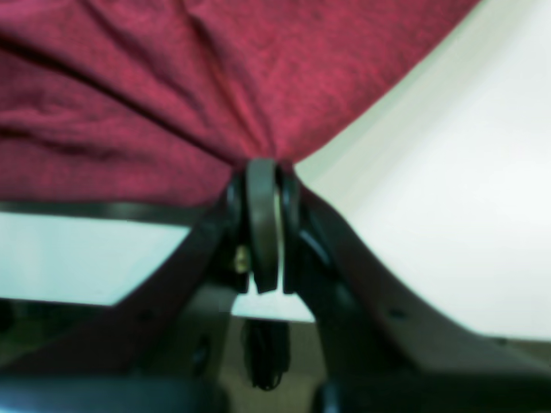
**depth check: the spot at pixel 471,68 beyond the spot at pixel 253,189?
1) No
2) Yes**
2) Yes

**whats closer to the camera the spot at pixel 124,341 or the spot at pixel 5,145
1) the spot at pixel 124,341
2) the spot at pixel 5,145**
1) the spot at pixel 124,341

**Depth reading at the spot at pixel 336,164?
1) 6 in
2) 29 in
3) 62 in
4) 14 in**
1) 6 in

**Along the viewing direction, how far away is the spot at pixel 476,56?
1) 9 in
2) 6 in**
2) 6 in

